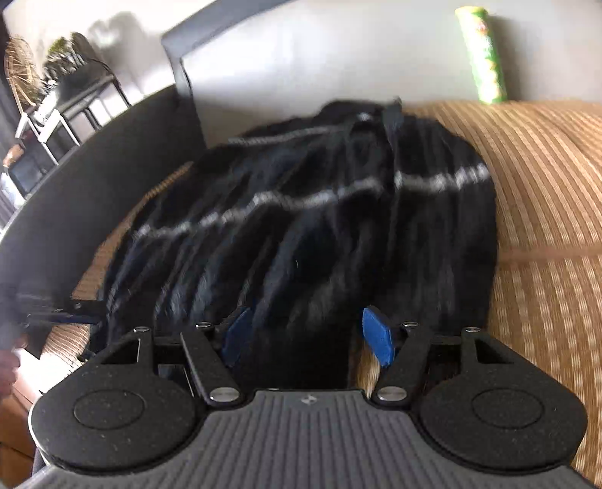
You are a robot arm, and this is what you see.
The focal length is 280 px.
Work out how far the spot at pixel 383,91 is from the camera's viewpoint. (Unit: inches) 21.4
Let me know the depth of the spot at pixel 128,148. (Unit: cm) 61.7
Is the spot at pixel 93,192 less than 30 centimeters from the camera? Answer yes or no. no
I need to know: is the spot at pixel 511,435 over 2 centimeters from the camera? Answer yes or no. yes
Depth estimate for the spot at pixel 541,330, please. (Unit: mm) 160
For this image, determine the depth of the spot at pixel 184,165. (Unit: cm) 75.6
